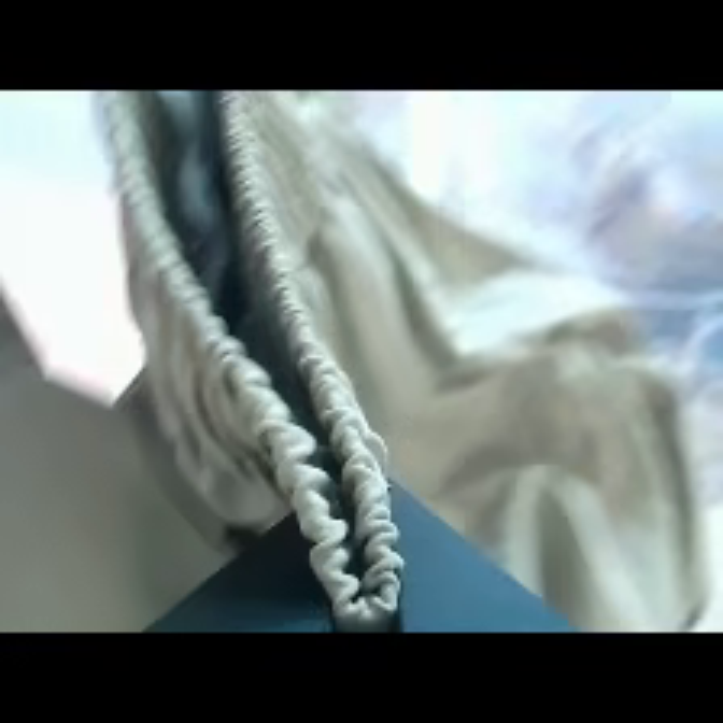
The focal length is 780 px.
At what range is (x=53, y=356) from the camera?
297 mm

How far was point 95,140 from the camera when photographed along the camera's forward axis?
323 mm

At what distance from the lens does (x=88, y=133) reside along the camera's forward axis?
0.321 meters

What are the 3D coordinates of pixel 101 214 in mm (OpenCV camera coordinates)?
(-97, -66, 319)

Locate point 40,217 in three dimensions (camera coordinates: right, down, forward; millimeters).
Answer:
(-116, -62, 303)

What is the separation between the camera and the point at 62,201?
310 millimetres

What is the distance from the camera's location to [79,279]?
30.8cm

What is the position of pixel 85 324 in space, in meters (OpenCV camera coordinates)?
(-0.099, -0.020, 0.306)

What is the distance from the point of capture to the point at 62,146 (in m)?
0.314

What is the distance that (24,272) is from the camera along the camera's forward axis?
0.296m

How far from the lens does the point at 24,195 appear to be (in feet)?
0.988

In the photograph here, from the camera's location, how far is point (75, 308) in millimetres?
305
